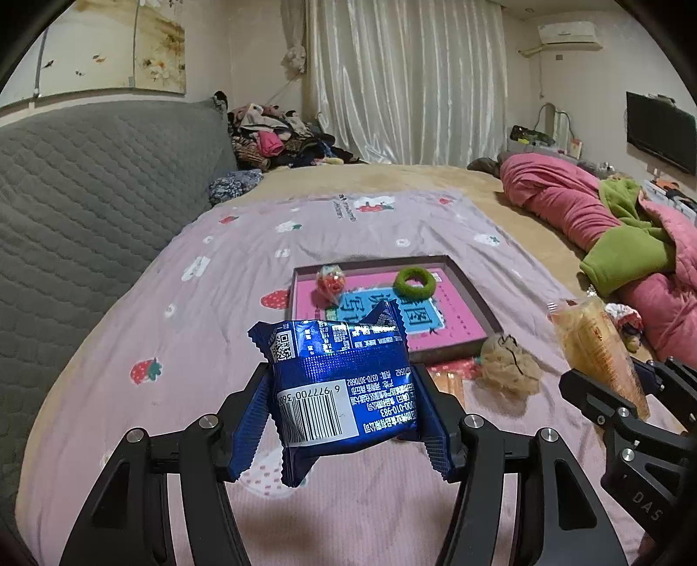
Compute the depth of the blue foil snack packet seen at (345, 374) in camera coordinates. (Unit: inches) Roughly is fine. About 4 inches from the camera.
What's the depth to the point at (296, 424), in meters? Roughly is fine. The camera is 0.09 meters from the point at (296, 424).
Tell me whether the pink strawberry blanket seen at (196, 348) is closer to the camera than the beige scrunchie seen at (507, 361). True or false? false
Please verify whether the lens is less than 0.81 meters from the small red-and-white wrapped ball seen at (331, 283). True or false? true
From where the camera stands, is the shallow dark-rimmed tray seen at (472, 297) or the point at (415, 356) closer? The point at (415, 356) is closer.
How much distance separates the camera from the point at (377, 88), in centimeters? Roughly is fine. Its depth is about 193 centimeters.
